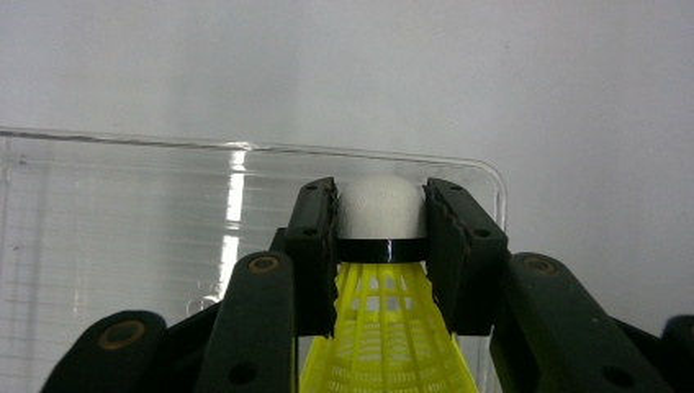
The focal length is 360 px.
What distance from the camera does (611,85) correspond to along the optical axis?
18.6 centimetres

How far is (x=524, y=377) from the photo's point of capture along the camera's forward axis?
2.47 inches

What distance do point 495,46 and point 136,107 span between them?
19.8cm

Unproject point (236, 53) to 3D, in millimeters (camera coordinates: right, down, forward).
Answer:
(-61, -79, 194)

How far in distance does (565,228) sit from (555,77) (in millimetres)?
80

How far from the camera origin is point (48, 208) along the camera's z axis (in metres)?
0.196

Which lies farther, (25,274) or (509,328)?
(25,274)

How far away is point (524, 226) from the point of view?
186 millimetres

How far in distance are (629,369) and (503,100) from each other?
0.165 m

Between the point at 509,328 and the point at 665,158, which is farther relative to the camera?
the point at 665,158

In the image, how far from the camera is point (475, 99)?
18.8cm

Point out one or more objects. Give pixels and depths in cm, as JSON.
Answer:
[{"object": "yellow shuttlecock", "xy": [380, 246], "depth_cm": 9.3}]

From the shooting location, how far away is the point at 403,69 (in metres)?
0.190

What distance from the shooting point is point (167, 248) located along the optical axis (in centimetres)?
19.3

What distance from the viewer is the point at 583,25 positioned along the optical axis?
0.614 ft

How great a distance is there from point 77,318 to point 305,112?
17.0 centimetres

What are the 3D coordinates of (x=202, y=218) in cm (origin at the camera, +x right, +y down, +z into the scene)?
(-7.9, 1.2, 19.2)
